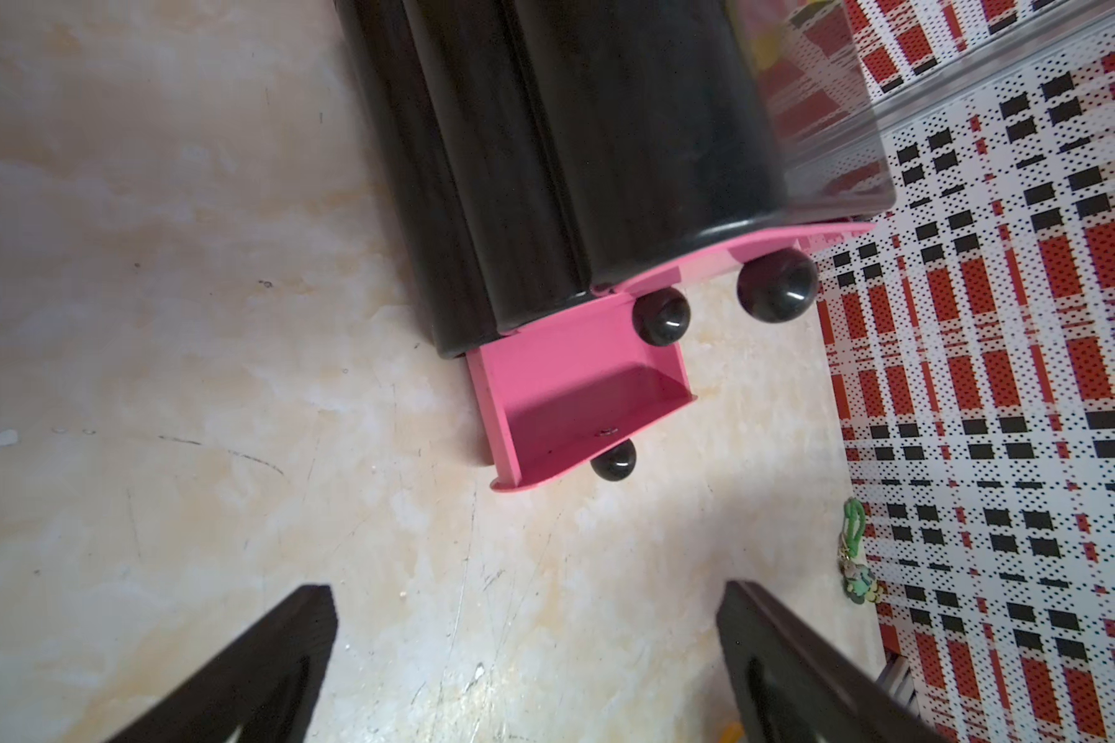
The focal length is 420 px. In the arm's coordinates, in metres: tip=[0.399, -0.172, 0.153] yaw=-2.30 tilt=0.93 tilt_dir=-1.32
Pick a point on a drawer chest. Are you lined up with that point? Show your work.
Drawer chest: at (599, 130)
Where the gripper would land if it went straight down: (354, 542)
Offset right in the image ≈ 0.014 m
Offset up in the image ≈ 0.116 m
Image right, in the arm's axes = (cos(yaw), sin(yaw)) = (cos(-2.30), sin(-2.30)) = (-0.666, -0.746)
Image up, in the arm's axes = (-sin(yaw), cos(yaw)) = (0.746, -0.666)
Move = offset right × image right + offset up × image up = 0.014 × (-0.666, -0.746) + 0.116 × (0.746, -0.666) = (0.077, -0.088) m
Target = tip + move = (0.399, -0.172) + (0.077, -0.088) = (0.476, -0.260) m
Length of the move = √(0.077² + (-0.088)²) = 0.117 m
Lined up (within 0.02 m)? 0.117 ≥ 0.02, so no
